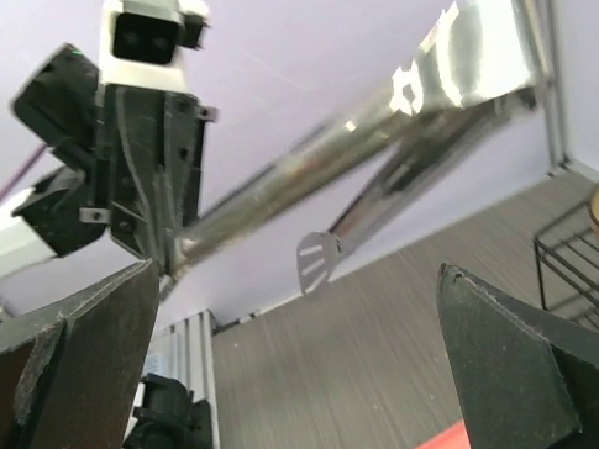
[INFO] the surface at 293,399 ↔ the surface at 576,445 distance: 646 mm
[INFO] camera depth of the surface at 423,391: 615 mm
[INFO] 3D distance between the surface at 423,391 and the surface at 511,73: 580 mm
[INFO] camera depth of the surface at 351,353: 708 mm
